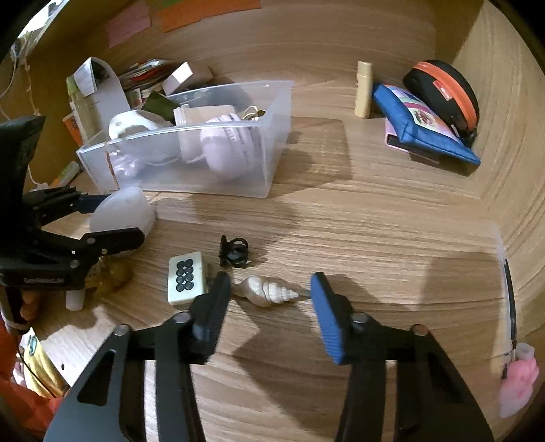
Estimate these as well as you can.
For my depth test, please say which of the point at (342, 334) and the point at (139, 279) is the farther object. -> point at (139, 279)
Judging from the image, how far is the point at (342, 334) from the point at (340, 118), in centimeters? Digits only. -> 33.1
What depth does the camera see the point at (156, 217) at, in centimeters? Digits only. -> 18.4
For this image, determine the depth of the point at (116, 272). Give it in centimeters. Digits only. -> 13.3
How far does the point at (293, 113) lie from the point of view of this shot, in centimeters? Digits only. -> 32.6
